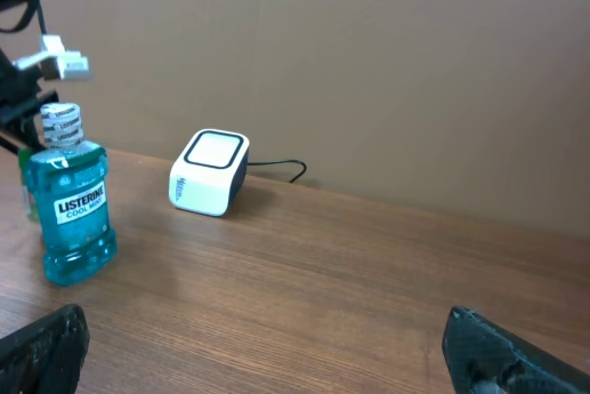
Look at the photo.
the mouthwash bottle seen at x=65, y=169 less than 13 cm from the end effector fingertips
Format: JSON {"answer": false}
